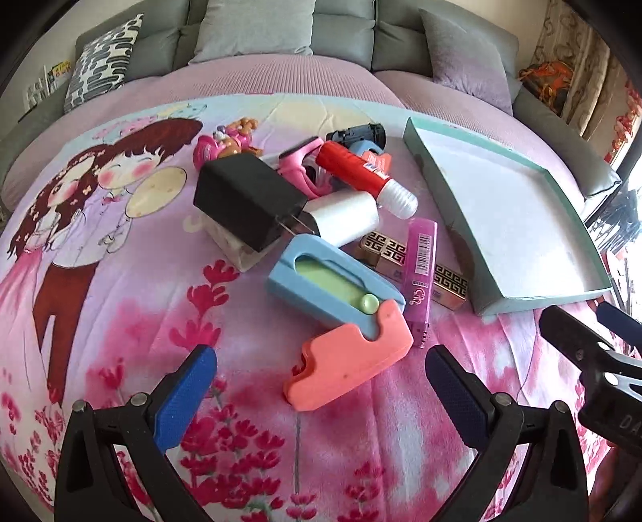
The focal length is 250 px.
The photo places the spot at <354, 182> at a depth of 14.9 cm.
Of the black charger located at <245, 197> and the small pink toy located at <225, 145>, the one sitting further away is the small pink toy.
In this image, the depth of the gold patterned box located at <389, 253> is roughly 15.3 cm.
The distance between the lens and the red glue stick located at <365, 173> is 14.4 cm.
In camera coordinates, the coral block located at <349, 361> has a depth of 10.8 cm.
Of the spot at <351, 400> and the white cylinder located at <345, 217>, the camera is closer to the spot at <351, 400>.
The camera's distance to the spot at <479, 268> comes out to 13.9 cm.
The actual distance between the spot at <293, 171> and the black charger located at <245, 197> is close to 5.4 cm.
